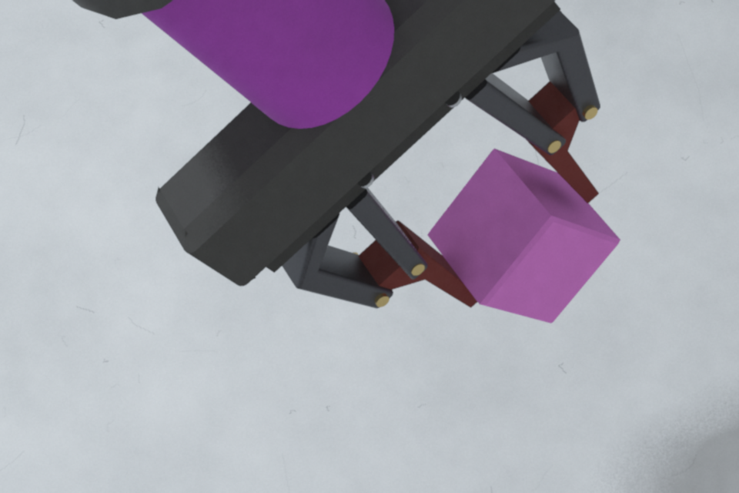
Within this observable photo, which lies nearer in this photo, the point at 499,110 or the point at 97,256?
the point at 499,110

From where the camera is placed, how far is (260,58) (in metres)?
0.37

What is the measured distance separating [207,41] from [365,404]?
12.84 inches

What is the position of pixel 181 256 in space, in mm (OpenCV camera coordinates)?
(-88, 5, 702)

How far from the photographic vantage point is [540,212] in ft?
1.56

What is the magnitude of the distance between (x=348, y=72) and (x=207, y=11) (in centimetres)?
4.7

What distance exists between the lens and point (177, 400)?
0.67m

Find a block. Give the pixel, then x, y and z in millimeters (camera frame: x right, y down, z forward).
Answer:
[522,238], at (48, -3, 479)

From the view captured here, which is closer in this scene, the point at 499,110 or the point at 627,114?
the point at 499,110

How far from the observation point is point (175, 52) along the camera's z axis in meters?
0.76

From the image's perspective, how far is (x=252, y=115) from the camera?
41.7 centimetres

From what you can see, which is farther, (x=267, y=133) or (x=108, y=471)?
(x=108, y=471)

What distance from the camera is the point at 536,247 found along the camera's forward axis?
477 millimetres

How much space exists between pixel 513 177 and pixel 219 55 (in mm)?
145

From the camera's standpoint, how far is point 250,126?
415mm

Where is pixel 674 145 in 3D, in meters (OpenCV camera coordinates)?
(0.147, -0.048, 0.726)

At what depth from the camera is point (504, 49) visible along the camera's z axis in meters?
0.43

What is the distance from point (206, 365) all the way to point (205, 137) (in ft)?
0.40
